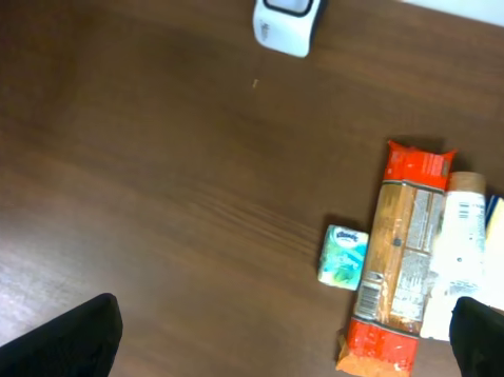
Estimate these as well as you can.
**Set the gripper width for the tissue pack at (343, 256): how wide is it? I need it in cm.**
5.4cm

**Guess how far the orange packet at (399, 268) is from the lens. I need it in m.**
0.426m

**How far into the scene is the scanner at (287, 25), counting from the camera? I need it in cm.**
48.9cm

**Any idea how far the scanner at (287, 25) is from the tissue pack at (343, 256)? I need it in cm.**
33.3cm

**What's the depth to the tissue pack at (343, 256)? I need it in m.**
0.448m

